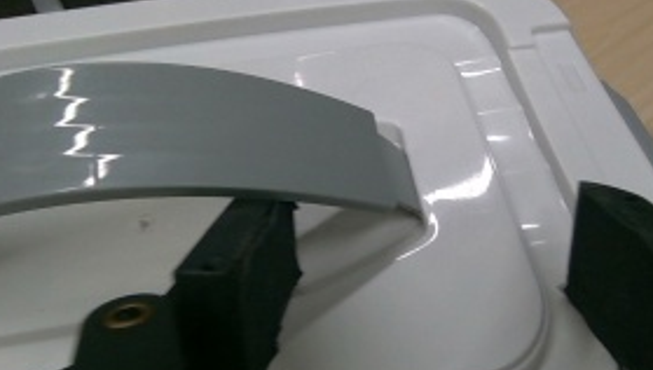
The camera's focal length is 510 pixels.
the spot at pixel (455, 3) depth from viewpoint (metres) = 0.153
nearest to cam (the spot at pixel (347, 136)|the spot at pixel (434, 136)) = spot at pixel (347, 136)
depth reading for the spot at pixel (607, 155) (metres) = 0.104
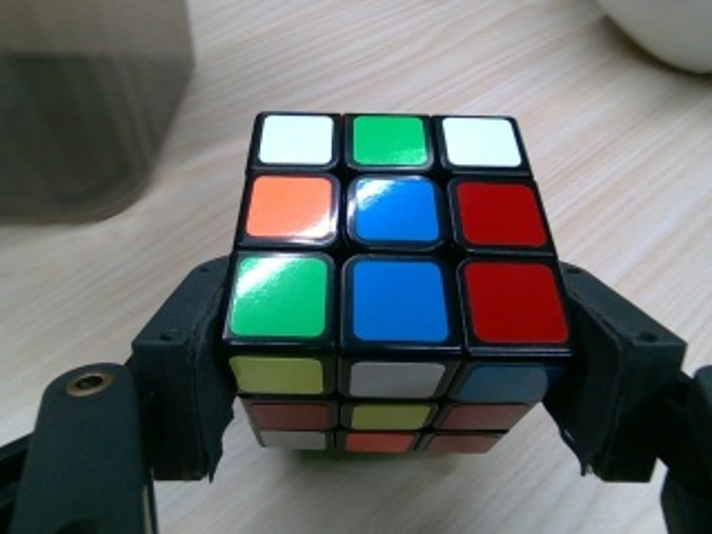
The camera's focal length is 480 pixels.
the spot at pixel (179, 125) depth from viewpoint (metres) = 0.215
nearest to cam (the spot at pixel (617, 490)|the spot at pixel (236, 167)) = spot at pixel (617, 490)
depth reading for the spot at pixel (381, 272) (metres) = 0.075
